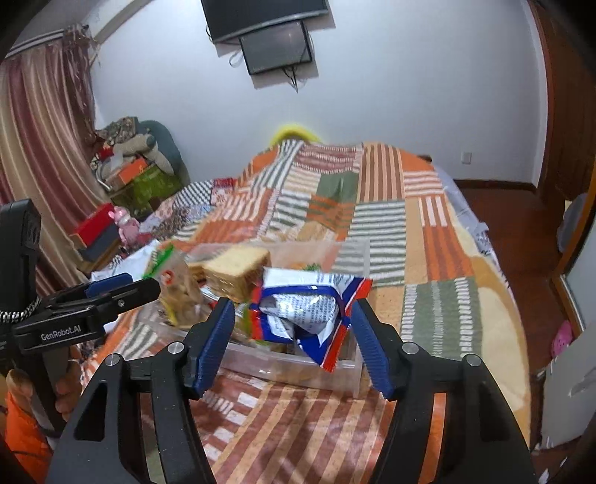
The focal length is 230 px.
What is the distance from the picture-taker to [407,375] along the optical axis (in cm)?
6.4

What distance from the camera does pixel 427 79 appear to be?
95.6cm

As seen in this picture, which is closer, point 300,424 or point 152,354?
point 300,424

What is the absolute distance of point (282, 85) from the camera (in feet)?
3.855

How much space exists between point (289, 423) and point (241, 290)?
150 millimetres

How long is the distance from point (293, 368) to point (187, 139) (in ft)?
5.870

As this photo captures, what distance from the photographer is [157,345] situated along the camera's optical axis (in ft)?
0.932

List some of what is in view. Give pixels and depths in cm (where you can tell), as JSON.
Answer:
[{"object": "wall-mounted screen", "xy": [275, 46]}, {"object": "wrapped cake slice", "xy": [238, 269], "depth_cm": 24.5}]

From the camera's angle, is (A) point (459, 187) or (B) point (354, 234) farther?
(A) point (459, 187)

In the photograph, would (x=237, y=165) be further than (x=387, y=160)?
Yes

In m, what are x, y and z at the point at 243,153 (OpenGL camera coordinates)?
(-0.345, 0.670, -1.533)

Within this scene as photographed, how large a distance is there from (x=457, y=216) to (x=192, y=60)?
1.720 meters

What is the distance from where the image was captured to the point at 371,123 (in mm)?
1258

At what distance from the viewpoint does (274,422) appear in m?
0.174

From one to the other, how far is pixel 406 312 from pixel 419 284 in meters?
0.055

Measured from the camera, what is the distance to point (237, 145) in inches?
58.61

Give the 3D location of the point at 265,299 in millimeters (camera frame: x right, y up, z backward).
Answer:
(-22, -43, -187)

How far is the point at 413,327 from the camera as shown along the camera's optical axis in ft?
0.700
